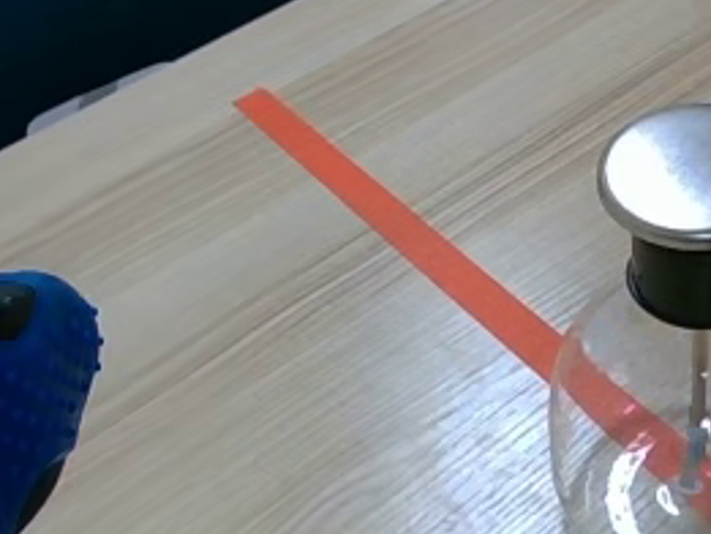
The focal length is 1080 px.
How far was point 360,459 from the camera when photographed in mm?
403

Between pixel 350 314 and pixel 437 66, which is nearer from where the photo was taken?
pixel 350 314

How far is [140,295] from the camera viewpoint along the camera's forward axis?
48.7cm

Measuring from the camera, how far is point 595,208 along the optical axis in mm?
469

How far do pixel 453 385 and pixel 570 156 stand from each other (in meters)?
0.140

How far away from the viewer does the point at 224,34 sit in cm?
66.5

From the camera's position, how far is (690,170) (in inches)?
10.15

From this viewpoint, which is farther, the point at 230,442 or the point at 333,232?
the point at 333,232

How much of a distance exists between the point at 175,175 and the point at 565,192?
0.639 ft

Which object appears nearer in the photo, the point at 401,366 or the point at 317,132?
the point at 401,366

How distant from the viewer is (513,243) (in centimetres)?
46.4

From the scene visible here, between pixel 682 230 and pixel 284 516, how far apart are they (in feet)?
0.663

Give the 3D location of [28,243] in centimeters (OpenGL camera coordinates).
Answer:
(-15.6, 1.1, -52.7)

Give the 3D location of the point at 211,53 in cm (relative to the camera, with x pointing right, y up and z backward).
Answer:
(-8.1, 12.1, -61.4)

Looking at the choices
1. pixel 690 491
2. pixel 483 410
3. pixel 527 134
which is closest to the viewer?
pixel 690 491

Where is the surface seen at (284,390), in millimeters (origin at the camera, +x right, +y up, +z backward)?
(-28, -50, -433)

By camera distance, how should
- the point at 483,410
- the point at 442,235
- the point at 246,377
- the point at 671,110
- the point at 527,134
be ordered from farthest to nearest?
the point at 527,134 → the point at 442,235 → the point at 246,377 → the point at 483,410 → the point at 671,110

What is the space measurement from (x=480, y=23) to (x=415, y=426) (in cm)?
26.8

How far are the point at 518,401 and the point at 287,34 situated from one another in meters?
0.295

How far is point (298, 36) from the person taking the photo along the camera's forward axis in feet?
2.008

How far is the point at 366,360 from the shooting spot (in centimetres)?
43.4

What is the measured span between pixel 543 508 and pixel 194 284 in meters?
0.193

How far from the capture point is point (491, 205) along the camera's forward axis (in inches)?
19.03
